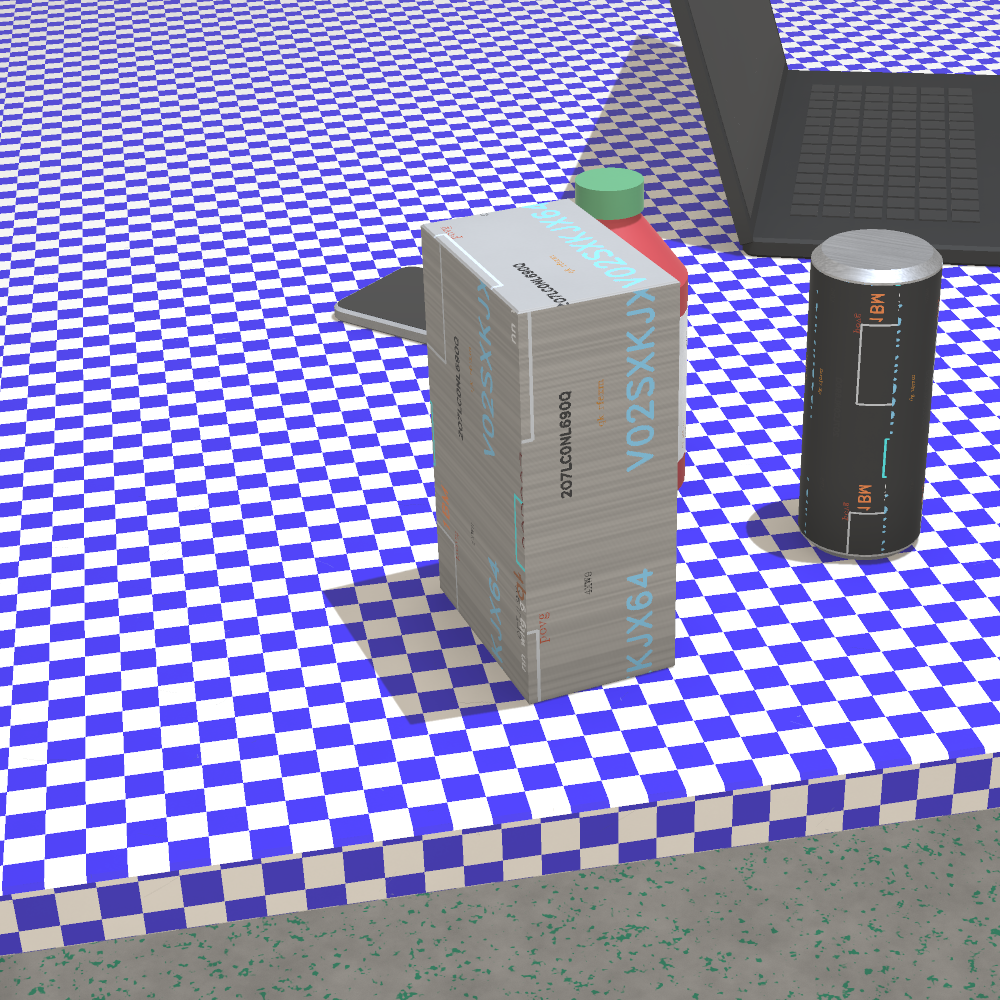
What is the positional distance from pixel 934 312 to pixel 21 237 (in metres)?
0.64

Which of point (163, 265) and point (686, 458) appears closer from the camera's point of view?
point (686, 458)

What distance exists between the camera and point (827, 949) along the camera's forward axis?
6.300 ft

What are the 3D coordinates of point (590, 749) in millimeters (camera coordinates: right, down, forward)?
(34, 93, 728)

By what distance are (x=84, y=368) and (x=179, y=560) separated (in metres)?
0.22

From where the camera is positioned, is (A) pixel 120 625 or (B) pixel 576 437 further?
(A) pixel 120 625

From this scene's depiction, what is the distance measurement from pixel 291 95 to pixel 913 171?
48.3cm

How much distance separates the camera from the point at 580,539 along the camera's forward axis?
28.66 inches

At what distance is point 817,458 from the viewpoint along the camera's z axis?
827 mm

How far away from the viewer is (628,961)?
1.91 meters

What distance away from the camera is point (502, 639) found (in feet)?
2.52

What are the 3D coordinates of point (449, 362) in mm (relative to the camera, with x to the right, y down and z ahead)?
(-20, -53, 755)

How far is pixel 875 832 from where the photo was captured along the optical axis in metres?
2.08

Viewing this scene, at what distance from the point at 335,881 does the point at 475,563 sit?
5.82 inches

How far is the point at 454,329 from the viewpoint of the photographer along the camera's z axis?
74.1 cm

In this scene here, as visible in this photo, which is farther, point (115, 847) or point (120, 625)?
point (120, 625)

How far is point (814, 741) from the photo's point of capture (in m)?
0.73
